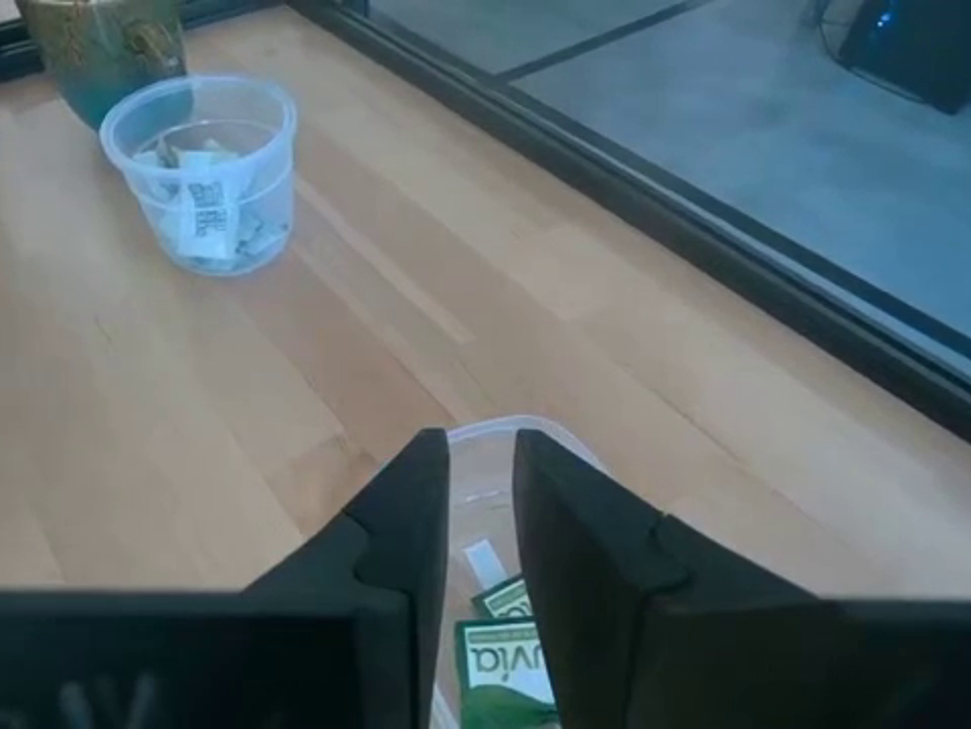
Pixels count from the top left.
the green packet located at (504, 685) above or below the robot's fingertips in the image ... below
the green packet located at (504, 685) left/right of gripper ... right
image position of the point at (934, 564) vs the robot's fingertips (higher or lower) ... lower
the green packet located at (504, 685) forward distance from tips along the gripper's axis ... 3 inches
